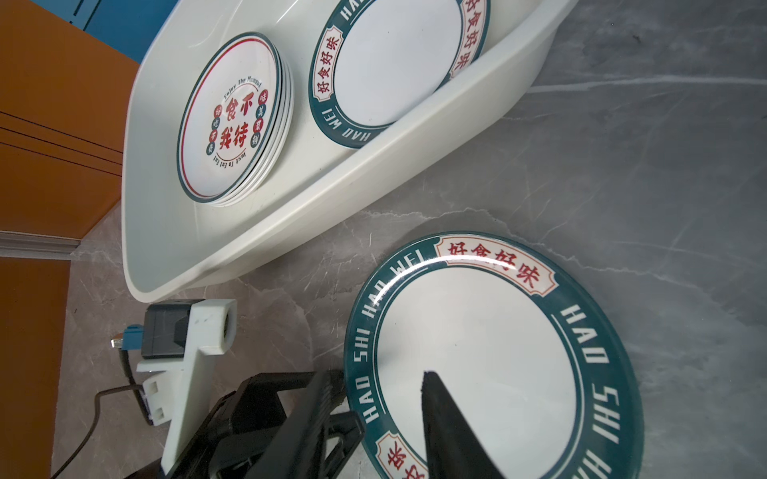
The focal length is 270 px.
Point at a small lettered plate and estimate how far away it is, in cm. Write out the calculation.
Location: (467, 308)
Endpoints: (344, 355), (627, 355)
Apparent span = 627 − 344 = 283 px
Real span ≈ 18.3 cm
Depth = focal length × real span / apparent span = 270 × 18.3 / 283 = 17.5 cm
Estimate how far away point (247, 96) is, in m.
0.334
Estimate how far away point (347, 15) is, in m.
0.279
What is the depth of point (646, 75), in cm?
16.7
